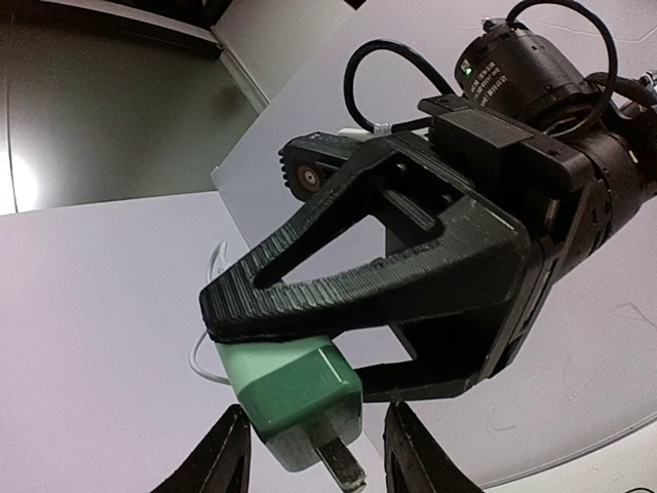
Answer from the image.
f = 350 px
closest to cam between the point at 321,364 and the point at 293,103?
the point at 321,364
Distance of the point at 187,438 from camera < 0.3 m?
no
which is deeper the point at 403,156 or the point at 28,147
the point at 28,147
